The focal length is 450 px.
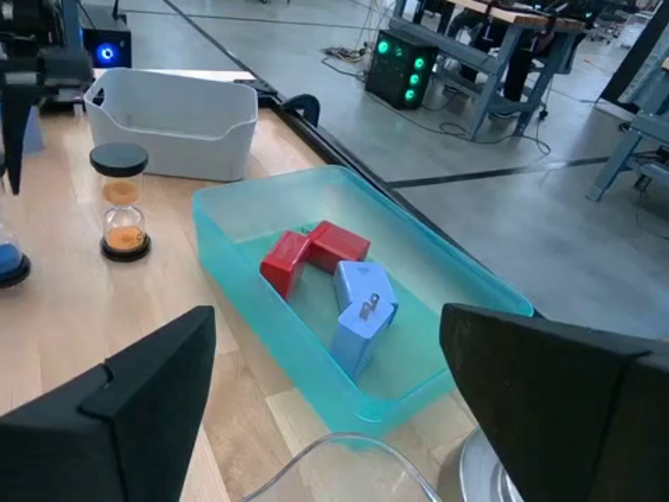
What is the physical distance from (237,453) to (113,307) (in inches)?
6.36

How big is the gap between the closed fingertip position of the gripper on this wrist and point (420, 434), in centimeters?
26.0

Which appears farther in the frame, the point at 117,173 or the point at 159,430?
the point at 117,173

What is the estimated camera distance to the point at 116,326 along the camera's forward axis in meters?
0.34

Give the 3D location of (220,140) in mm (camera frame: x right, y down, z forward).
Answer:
(-131, -127, 510)

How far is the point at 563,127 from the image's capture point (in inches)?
159.49

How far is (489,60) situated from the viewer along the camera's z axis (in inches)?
121.65

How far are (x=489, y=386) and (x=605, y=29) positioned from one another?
21.571 ft

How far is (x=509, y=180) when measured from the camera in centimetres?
291.9

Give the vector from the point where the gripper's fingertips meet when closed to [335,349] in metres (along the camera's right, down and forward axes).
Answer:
(0.000, 0.055, 0.231)

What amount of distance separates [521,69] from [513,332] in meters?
3.71

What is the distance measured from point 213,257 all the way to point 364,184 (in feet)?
0.59

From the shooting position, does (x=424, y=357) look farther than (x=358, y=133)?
No

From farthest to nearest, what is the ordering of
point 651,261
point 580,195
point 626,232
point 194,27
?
point 194,27 > point 580,195 > point 626,232 > point 651,261

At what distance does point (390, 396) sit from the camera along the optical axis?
0.35 metres

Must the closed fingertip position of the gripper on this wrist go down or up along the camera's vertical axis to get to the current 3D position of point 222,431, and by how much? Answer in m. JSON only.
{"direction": "down", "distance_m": 0.103}

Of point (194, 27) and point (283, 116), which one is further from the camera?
point (194, 27)

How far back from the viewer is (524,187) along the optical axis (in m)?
2.87

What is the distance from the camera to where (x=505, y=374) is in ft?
0.28

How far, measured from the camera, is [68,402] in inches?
2.30

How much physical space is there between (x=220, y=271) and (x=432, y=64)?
3474 mm

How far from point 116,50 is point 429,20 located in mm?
2533

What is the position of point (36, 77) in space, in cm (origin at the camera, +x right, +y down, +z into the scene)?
(-20.7, -12.1, 29.3)

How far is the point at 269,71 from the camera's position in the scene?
3.66 m

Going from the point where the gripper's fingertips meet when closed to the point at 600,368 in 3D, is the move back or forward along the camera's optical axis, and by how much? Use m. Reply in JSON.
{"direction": "back", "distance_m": 0.044}

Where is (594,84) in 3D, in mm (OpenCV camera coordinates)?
(2805, -1810, 5165)

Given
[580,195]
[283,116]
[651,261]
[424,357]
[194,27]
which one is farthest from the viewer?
[194,27]
